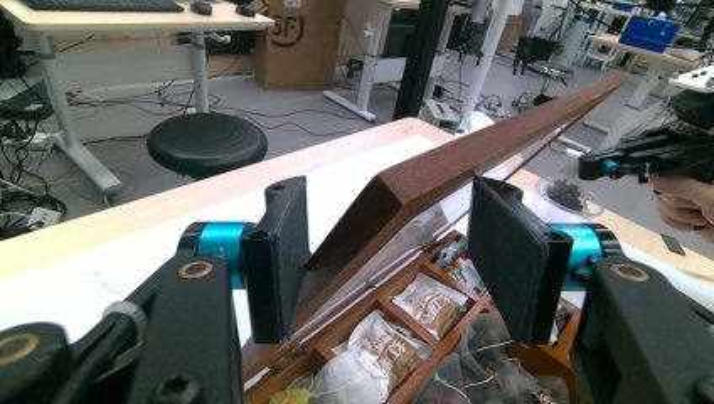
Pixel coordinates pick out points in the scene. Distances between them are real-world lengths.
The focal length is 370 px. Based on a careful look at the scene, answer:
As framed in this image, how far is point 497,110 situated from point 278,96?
5.307 feet

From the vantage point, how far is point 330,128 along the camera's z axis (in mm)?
2266

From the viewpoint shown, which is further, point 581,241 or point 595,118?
point 595,118

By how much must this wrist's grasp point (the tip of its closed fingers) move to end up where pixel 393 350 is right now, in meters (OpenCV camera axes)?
(0.015, 0.102, 0.144)

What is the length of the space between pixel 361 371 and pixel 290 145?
6.104 feet

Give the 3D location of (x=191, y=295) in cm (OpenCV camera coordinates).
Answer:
(-2.9, 1.6, 6.3)

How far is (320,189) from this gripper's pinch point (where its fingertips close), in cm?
37.7

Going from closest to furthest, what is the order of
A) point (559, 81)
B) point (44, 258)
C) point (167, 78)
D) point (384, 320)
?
point (384, 320), point (44, 258), point (167, 78), point (559, 81)

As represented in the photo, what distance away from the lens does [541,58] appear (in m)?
3.36

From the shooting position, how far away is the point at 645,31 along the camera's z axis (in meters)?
2.03

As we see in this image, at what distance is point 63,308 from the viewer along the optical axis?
287mm

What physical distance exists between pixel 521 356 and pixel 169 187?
1.57 m

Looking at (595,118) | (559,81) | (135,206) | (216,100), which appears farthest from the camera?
(559,81)

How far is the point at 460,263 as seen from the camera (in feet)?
1.11

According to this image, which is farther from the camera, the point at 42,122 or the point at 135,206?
the point at 42,122

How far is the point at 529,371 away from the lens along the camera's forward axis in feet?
0.90

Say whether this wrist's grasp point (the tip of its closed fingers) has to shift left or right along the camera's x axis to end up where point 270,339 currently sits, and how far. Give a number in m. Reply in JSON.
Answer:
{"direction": "left", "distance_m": 0.030}

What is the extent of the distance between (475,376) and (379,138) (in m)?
0.48

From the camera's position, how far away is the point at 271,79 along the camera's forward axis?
2522 millimetres

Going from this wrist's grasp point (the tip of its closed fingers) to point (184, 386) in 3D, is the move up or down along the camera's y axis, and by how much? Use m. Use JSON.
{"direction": "down", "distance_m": 0.022}

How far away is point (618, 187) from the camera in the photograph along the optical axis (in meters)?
2.13

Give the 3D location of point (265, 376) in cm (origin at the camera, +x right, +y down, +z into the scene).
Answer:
(-5.6, 10.5, 22.0)

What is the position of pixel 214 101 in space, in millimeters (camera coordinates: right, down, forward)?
(-898, -631, 2294)

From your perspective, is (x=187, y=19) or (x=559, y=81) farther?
(x=559, y=81)

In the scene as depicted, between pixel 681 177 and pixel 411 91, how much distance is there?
1225mm

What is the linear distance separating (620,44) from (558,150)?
69.1 centimetres

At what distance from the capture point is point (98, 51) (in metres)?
1.47
